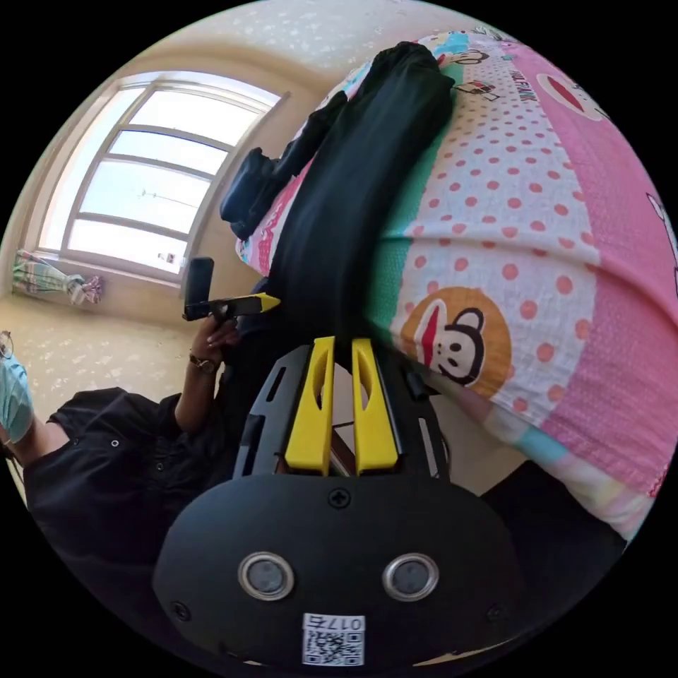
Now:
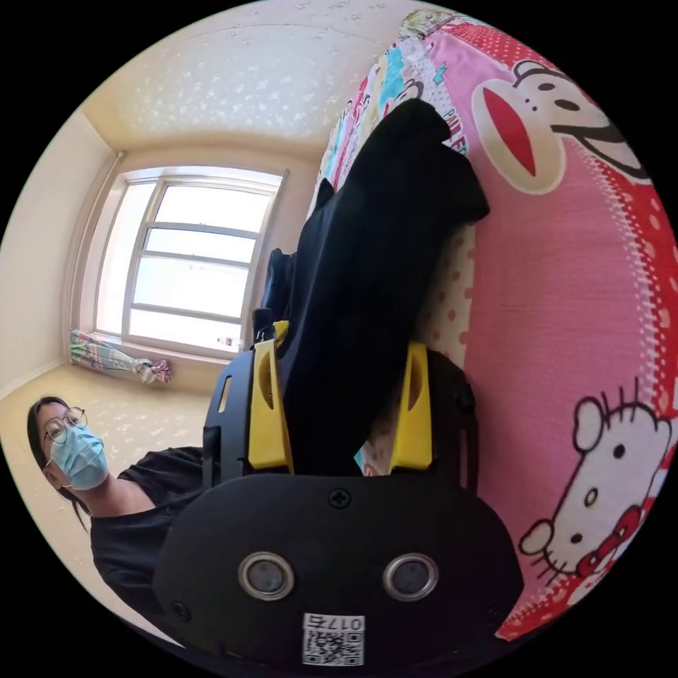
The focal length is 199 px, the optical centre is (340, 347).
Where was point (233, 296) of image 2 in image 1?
[187, 209]
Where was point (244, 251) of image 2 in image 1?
[212, 162]
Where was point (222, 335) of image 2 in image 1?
[165, 250]
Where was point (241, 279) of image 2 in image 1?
[201, 191]
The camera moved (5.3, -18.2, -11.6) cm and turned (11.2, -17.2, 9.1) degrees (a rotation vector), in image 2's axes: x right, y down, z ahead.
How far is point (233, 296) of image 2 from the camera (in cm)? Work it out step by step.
Match in image 1: (187, 209)
Lens distortion: too large to triangulate
Depth ≈ 170.3 cm
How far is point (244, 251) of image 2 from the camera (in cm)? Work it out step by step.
Match in image 1: (212, 162)
Lens distortion: too large to triangulate
Depth ≈ 164.6 cm
